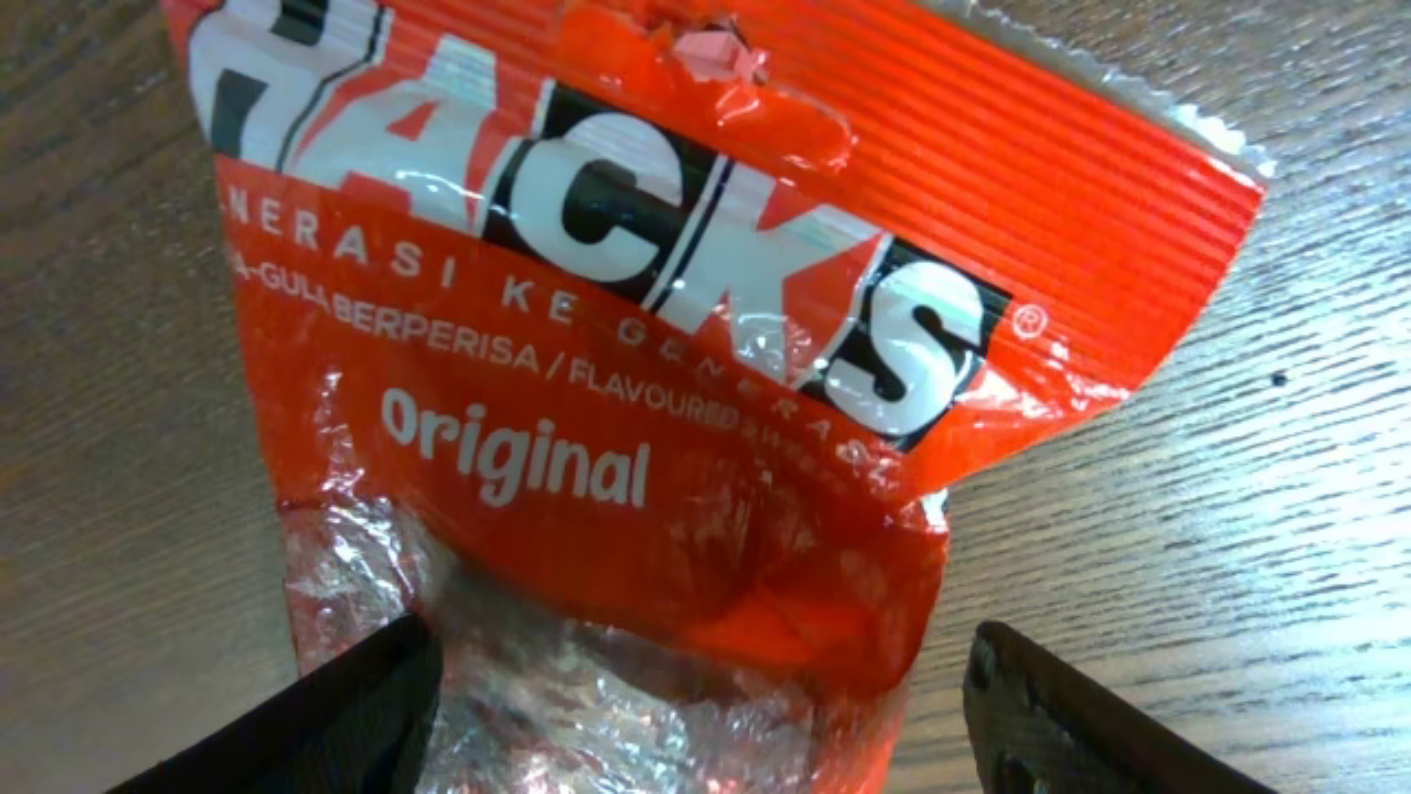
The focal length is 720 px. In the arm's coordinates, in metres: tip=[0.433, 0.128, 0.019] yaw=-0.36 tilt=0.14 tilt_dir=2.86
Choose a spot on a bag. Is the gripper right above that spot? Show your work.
Bag: at (697, 265)
Spot straight below the gripper: (697, 657)
Offset right in the image ≈ 0.000 m
Offset up in the image ≈ 0.052 m
Image right, in the arm's axes = (cos(yaw), sin(yaw)) = (cos(-0.36), sin(-0.36)) = (0.936, -0.352)
Image up, in the arm's axes = (-sin(yaw), cos(yaw)) = (0.352, 0.936)
Move = offset right × image right + offset up × image up = 0.000 × (0.936, -0.352) + 0.052 × (0.352, 0.936) = (0.018, 0.049) m
Goal = tip + move = (0.433, 0.128) + (0.018, 0.049) = (0.451, 0.177) m
Length of the move = √(0.018² + 0.049²) = 0.052 m
Lined up (within 0.02 m)? 0.052 ≥ 0.02, so no
